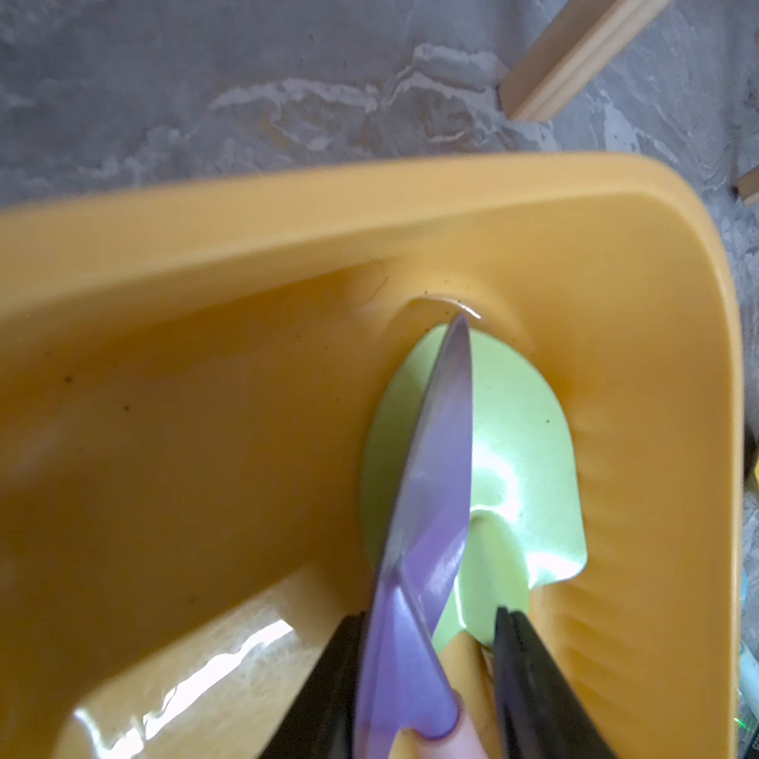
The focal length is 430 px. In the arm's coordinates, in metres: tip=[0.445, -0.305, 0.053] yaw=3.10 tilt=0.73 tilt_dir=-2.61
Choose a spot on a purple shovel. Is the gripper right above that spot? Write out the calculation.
Purple shovel: pixel (403, 697)
Going straight down, the gripper lands at: (368, 571)
Error right in the image: about -0.017 m (measured parallel to the ground, though from here the point appears right of the landing spot)
Error up in the image: about 0.003 m
Image right, in the arm's axes = (cos(yaw), sin(yaw)) = (cos(3.10), sin(3.10)) = (-0.999, 0.042)
Image up, in the arm's axes = (-sin(yaw), cos(yaw)) = (-0.042, -0.999)
Move = error right * image right + error up * image up = -0.017 * (-0.999, 0.042) + 0.003 * (-0.042, -0.999) = (0.017, -0.004) m
Goal = tip + move = (0.445, -0.305) + (0.017, -0.004) = (0.462, -0.309) m
Length of the move = sqrt(0.017^2 + (-0.004)^2) = 0.017 m
Lined up (within 0.02 m)? 0.017 < 0.02, so yes
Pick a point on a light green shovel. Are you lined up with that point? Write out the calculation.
Light green shovel: pixel (525, 549)
Going straight down, the gripper lands at: (368, 571)
Error right in the image: about 0.050 m
Error up in the image: about -0.003 m
Image right, in the arm's axes = (cos(yaw), sin(yaw)) = (cos(3.10), sin(3.10)) = (-0.999, 0.042)
Image up, in the arm's axes = (-sin(yaw), cos(yaw)) = (-0.042, -0.999)
Move = error right * image right + error up * image up = 0.050 * (-0.999, 0.042) + (-0.003) * (-0.042, -0.999) = (-0.050, 0.005) m
Goal = tip + move = (0.445, -0.305) + (-0.050, 0.005) = (0.395, -0.300) m
Length of the move = sqrt((-0.050)^2 + 0.005^2) = 0.050 m
Lined up (within 0.02 m)? 0.050 >= 0.02, so no
